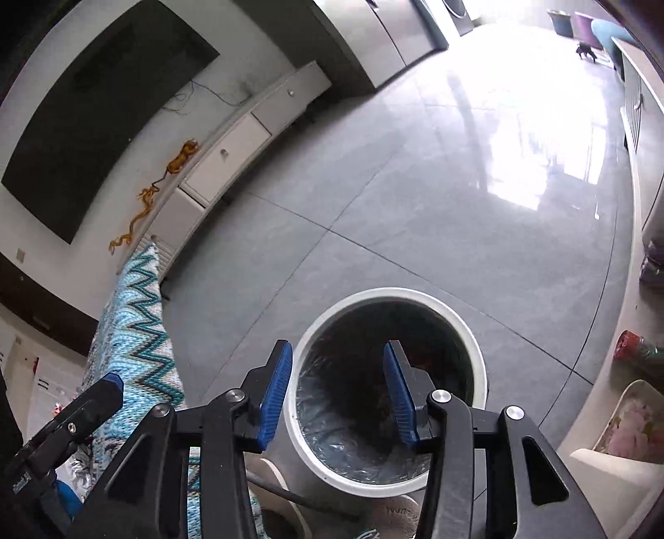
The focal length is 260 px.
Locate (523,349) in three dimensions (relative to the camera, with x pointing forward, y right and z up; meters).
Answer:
(0.382, 0.354, -0.129)

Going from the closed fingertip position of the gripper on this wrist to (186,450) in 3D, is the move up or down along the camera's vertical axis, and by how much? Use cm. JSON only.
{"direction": "down", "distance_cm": 2.0}

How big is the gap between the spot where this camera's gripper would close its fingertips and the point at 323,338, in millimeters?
211

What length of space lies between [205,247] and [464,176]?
135.9 centimetres

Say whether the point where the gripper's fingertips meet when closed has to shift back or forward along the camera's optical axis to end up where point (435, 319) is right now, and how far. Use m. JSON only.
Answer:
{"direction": "forward", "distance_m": 0.141}

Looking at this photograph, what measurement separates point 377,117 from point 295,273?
894mm

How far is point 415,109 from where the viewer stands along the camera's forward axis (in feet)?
3.120

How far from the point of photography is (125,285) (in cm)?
28.5

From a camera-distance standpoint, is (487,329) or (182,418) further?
(487,329)

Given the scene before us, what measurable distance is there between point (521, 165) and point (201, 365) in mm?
1303

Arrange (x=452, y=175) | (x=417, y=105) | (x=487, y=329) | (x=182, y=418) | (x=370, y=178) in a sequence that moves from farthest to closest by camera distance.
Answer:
(x=417, y=105)
(x=370, y=178)
(x=452, y=175)
(x=487, y=329)
(x=182, y=418)

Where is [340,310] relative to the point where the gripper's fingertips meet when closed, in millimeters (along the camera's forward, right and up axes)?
(198, 3, 1)

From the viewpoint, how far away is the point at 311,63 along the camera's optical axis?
119.1 cm

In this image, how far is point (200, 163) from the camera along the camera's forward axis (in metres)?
1.167

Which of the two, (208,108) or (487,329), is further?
(208,108)

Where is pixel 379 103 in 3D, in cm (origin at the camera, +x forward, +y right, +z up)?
(115.5, 23.0, 99.0)

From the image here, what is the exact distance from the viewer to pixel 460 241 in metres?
0.563

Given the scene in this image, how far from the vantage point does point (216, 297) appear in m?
1.022

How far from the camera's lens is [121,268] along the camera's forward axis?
108.6cm

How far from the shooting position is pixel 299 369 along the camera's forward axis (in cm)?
32.0

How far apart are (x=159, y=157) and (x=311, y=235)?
123.0 cm

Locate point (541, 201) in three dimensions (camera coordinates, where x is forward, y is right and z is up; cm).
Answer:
(47.6, 52.2, 20.7)

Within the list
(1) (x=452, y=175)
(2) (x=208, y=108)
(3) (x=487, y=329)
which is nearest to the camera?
(3) (x=487, y=329)

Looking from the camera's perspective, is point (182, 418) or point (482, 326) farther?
point (482, 326)

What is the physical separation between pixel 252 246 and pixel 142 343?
0.855 m

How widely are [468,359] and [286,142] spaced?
5.511 ft

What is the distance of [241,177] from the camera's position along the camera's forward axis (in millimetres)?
1545
